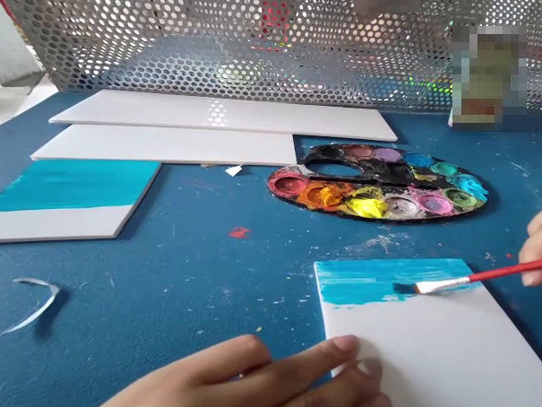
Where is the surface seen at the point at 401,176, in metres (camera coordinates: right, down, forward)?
(0.136, -0.038, 0.282)

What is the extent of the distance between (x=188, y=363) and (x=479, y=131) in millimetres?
499

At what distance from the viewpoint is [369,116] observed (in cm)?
39.4

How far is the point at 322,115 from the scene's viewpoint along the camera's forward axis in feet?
1.27

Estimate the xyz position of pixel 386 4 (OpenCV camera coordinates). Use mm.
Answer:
(550, -1267, 1182)

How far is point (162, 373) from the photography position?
0.383 feet

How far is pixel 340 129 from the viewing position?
35.5cm

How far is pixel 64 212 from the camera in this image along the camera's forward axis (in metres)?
0.24

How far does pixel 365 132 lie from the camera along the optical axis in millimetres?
356

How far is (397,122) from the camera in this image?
405 mm

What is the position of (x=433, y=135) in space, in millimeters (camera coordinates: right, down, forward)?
(233, -128, 373)

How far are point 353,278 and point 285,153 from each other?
18.7 cm

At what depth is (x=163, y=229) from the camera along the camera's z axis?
0.758 ft

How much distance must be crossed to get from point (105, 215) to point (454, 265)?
257 millimetres

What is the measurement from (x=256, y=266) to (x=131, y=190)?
137mm

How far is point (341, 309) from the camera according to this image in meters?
0.18
